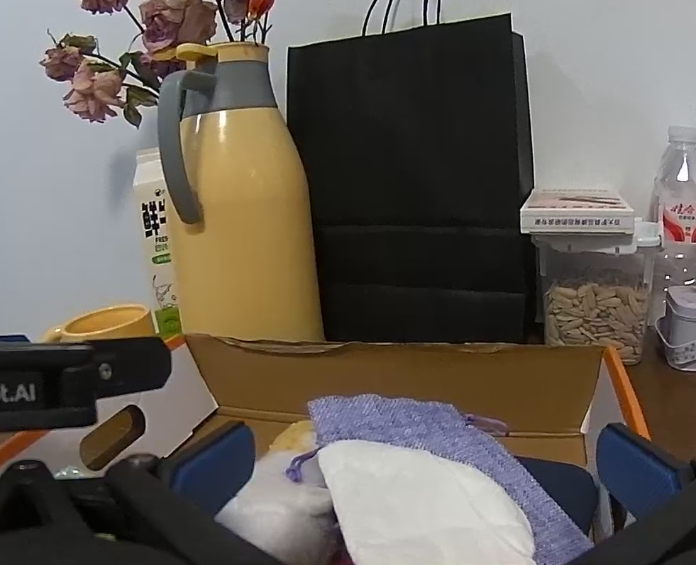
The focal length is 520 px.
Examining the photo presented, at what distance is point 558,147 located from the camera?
1.750ft

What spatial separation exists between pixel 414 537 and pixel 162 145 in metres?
0.338

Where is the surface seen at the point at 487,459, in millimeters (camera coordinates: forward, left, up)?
(241, -67, -86)

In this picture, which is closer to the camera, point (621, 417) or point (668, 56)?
point (621, 417)

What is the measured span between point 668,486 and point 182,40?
1.777 ft

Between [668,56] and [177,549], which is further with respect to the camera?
[668,56]

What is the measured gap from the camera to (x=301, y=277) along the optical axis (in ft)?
1.565

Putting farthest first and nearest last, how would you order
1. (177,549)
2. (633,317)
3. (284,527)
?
(633,317) > (284,527) > (177,549)

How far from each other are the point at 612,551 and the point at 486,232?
0.434m

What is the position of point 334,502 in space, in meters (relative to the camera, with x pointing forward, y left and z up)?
(0.202, 0.007, -0.089)

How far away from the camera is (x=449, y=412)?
0.278 metres

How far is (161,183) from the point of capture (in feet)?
1.858

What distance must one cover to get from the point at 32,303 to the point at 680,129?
1.250m

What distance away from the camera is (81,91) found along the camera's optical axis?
505mm

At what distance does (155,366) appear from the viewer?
17.3 cm

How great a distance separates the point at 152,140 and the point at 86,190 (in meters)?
0.204

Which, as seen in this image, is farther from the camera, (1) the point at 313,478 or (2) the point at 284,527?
(1) the point at 313,478

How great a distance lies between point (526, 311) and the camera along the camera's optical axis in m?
0.476

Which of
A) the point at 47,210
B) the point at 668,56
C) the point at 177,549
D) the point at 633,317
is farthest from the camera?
the point at 47,210

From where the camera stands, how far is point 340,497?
0.204 meters

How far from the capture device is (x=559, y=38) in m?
0.500

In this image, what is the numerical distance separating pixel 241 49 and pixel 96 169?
55.6 cm

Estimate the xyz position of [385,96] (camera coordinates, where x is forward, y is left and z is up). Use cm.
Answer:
(49.9, -3.3, 18.4)
